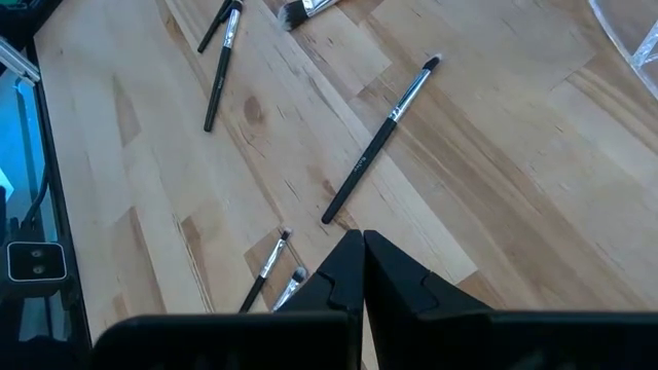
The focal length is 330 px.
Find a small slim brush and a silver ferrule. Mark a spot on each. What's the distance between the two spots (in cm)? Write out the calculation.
Small slim brush: at (282, 243), depth: about 24.1 cm
Silver ferrule: at (401, 108), depth: about 22.5 cm
Gap in the image plane: about 12.5 cm
Depth gap = 24.1 - 22.5 = 1.6 cm
Total distance = sqrt(gap in the image plane^2 + depth gap^2) = sqrt(12.5^2 + 1.6^2) = 12.6 cm
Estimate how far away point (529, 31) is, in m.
0.20
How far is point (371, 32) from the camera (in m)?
0.25
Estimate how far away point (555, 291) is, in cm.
16.7
